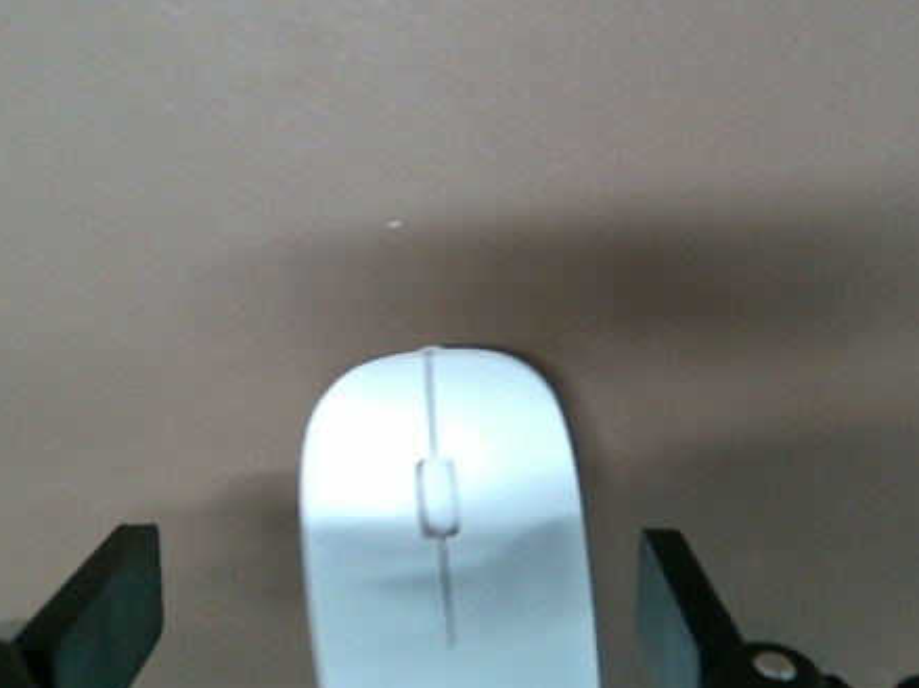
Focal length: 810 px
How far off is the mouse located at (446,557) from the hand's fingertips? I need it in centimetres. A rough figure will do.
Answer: 1 cm
